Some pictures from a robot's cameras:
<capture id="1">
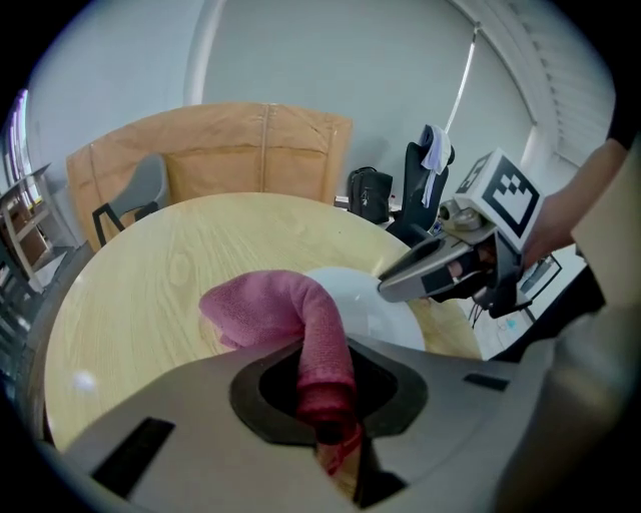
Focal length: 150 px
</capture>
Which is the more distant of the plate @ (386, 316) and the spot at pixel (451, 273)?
plate @ (386, 316)
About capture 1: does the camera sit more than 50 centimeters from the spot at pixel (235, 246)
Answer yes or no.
no
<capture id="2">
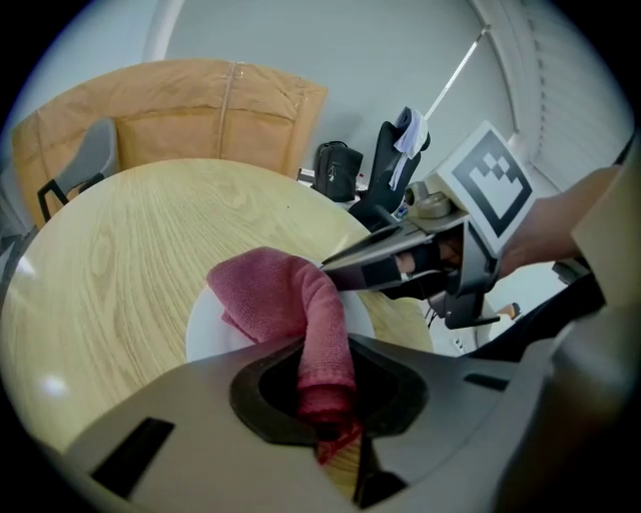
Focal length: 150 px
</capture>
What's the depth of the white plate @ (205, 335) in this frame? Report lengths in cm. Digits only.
10.0
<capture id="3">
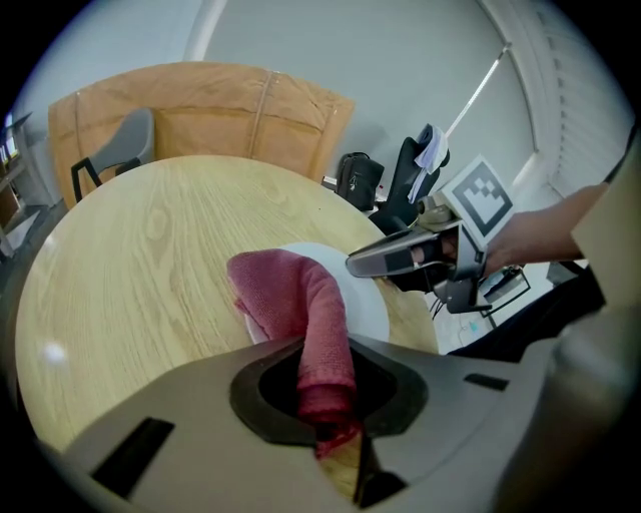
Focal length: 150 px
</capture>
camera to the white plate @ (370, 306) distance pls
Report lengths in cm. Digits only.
17.2
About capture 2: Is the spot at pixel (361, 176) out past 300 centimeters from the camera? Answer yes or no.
no
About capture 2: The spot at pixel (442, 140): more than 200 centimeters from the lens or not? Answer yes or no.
no
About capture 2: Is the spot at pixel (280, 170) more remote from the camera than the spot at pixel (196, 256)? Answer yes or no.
yes
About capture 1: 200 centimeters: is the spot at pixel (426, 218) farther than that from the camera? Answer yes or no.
no
